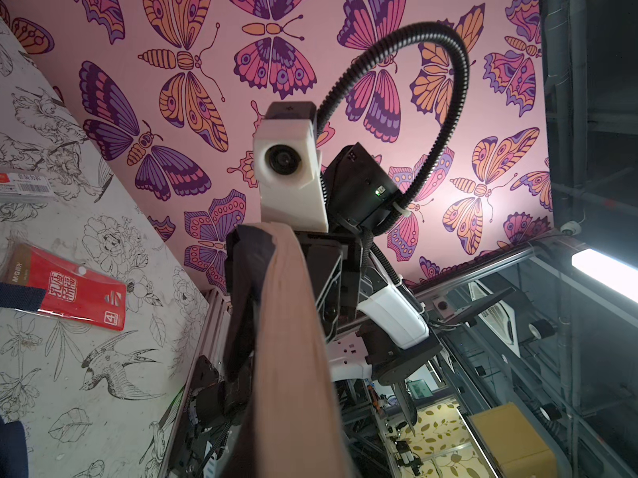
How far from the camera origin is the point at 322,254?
176mm

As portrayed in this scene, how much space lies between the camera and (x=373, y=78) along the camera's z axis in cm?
59.3

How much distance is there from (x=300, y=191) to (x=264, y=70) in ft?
1.611

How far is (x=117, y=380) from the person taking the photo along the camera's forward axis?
0.363 meters

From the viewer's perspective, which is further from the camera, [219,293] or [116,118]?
[219,293]

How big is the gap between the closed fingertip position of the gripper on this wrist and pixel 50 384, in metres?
0.370

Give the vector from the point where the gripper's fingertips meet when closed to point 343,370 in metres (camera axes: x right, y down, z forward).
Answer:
(0.052, 0.165, 0.386)

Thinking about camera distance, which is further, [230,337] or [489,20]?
[489,20]

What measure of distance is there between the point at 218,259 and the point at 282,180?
24.01 inches

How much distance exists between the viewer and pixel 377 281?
34.4 centimetres

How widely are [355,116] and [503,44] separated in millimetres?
337

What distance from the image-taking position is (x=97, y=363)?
34.2cm

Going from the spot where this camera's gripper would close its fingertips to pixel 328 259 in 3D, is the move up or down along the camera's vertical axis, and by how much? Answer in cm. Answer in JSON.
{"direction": "up", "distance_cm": 3.7}

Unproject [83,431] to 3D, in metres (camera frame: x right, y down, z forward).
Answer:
(-0.285, 0.219, 0.297)

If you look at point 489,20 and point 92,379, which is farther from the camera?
point 489,20

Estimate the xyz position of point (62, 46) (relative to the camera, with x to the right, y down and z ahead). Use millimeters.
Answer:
(-505, -355, 463)

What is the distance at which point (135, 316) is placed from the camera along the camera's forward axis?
0.438m

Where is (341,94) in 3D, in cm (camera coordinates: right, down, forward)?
(1.2, -7.5, 15.0)

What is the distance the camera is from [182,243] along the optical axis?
673 mm

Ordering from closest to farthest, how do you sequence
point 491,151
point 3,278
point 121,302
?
point 3,278
point 121,302
point 491,151

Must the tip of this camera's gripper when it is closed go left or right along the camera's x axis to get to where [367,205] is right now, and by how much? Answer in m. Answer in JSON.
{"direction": "right", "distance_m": 0.054}

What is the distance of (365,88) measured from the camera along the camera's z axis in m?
0.599

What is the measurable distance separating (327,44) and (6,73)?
21.96 inches

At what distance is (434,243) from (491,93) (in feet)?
1.191

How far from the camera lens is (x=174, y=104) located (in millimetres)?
539

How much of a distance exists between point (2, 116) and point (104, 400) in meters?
0.408

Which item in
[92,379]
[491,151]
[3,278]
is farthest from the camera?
[491,151]
